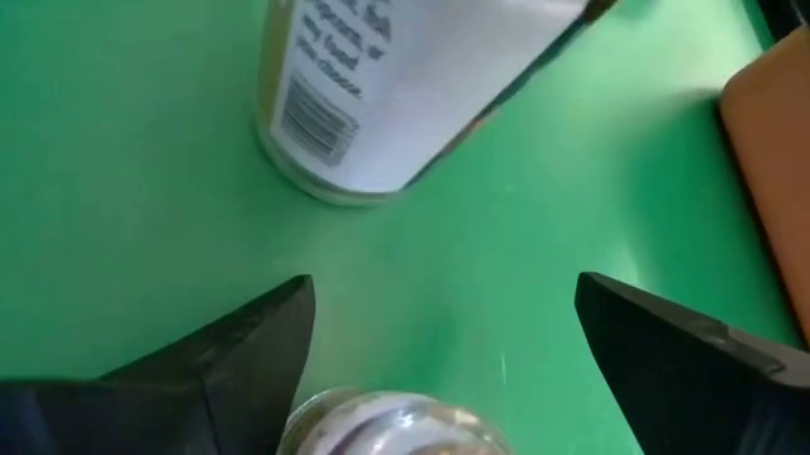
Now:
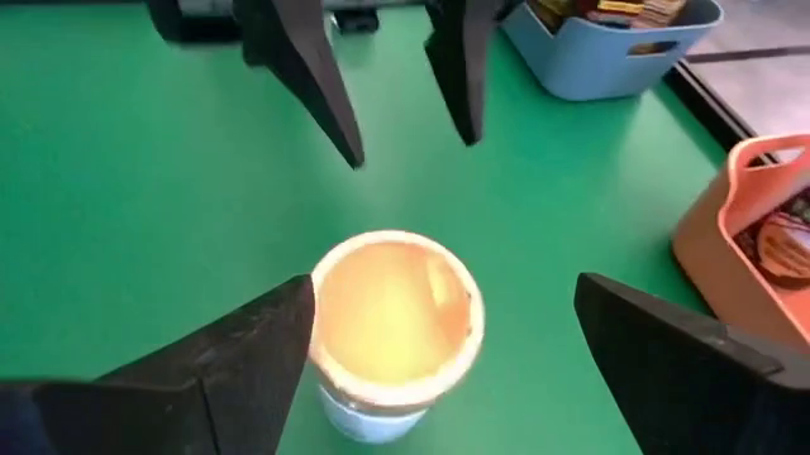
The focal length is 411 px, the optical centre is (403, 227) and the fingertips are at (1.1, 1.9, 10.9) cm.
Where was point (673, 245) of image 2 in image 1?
[716, 104]
